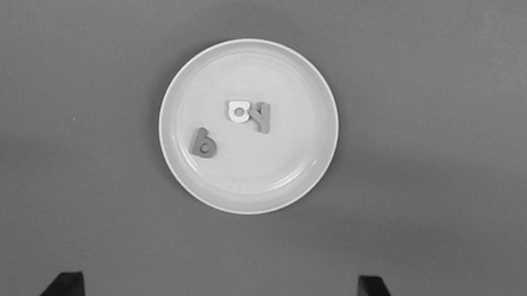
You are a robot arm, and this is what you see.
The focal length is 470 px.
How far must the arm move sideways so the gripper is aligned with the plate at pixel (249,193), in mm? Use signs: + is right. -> +7
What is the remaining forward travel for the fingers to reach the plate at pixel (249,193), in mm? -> 373
